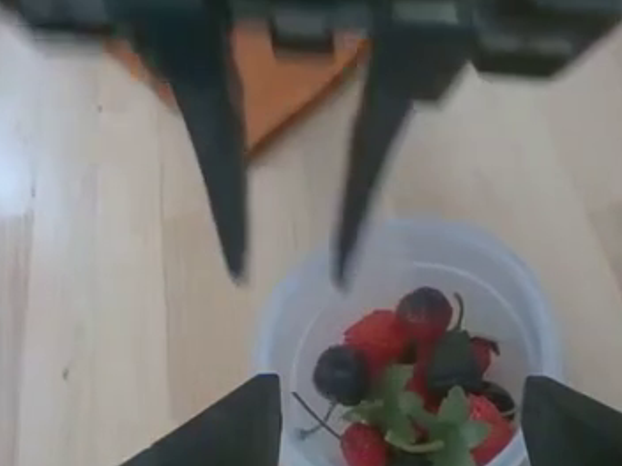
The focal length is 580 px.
How far should the end effector advance along its axis to be level with the tupperware located at <400, 366>?
Answer: 12.0 cm
